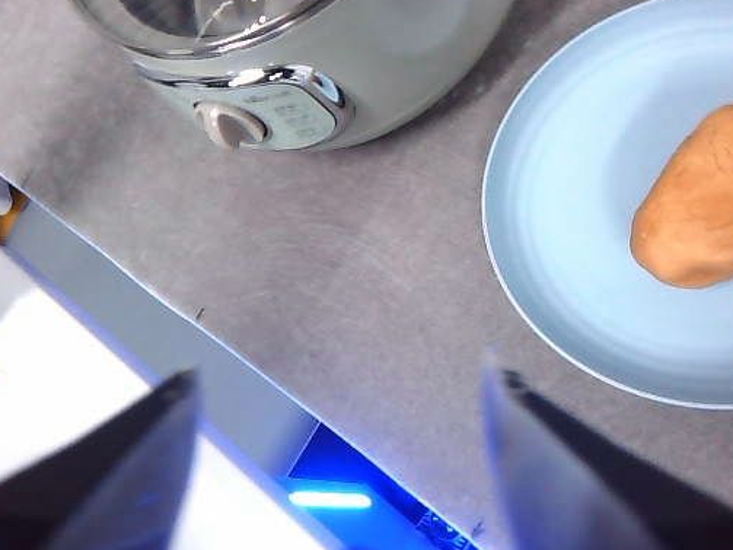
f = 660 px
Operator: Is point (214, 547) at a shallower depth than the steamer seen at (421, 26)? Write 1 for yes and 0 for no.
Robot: 0
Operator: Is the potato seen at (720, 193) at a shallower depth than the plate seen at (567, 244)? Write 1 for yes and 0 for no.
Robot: 1
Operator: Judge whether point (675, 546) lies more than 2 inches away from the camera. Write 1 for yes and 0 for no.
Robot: 1
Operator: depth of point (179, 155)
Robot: 0.470 meters
